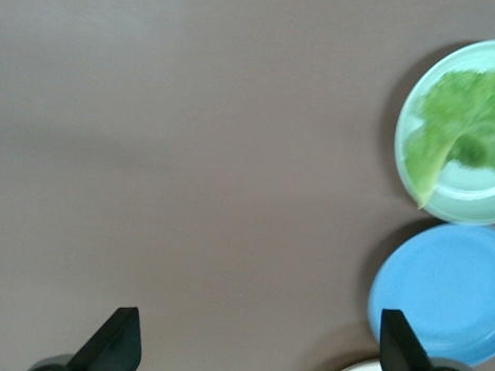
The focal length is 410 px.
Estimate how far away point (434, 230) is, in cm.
46.5
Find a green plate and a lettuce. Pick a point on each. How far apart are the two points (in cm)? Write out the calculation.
Green plate: at (475, 196), depth: about 46.5 cm
Lettuce: at (482, 122), depth: about 43.5 cm
Difference across the image: about 8.1 cm
Depth difference = 46.5 - 43.5 = 3.0 cm
Straight-line distance = sqrt(difference across the image^2 + depth difference^2) = sqrt(8.1^2 + 3.0^2) = 8.6 cm
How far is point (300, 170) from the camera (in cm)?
47.1
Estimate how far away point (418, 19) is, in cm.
42.9
